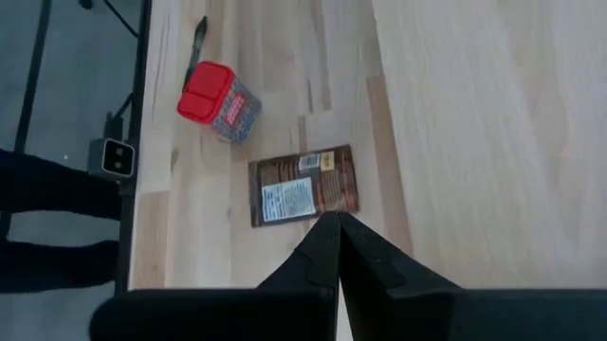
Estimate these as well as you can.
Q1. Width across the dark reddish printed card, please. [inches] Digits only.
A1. 2.9

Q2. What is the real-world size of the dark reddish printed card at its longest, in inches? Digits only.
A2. 5.0

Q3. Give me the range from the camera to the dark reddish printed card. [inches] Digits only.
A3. 13.5

